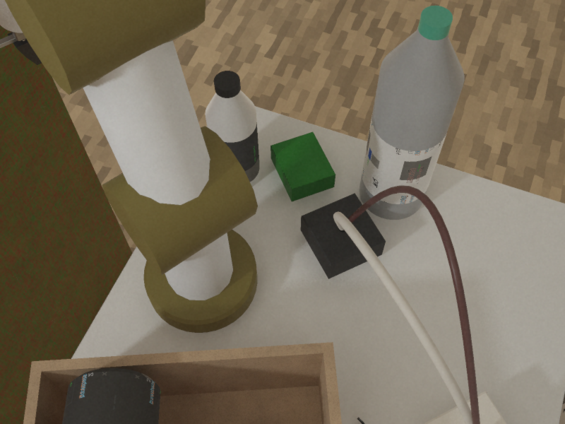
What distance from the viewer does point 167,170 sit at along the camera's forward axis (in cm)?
56.1

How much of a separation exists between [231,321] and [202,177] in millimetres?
248

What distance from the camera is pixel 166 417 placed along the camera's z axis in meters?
0.73

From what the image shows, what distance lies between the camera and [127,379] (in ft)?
1.98

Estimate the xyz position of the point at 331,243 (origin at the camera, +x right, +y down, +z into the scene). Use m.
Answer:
(0.060, 0.039, 0.797)

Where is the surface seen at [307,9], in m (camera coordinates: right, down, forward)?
(0.085, -0.688, 2.207)

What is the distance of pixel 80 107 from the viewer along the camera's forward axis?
6.555 ft

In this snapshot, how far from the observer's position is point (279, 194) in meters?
0.88

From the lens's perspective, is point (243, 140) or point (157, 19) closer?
point (157, 19)

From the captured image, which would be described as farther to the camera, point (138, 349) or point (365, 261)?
point (365, 261)

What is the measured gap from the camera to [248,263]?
0.79 metres

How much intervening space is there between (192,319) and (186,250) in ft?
0.54

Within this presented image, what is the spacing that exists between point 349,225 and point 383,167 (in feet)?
0.47

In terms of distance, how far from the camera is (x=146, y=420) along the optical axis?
597 mm

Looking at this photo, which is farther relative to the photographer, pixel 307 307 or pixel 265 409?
pixel 307 307

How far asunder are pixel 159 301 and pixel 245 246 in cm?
12.3

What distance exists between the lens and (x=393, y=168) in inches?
30.05
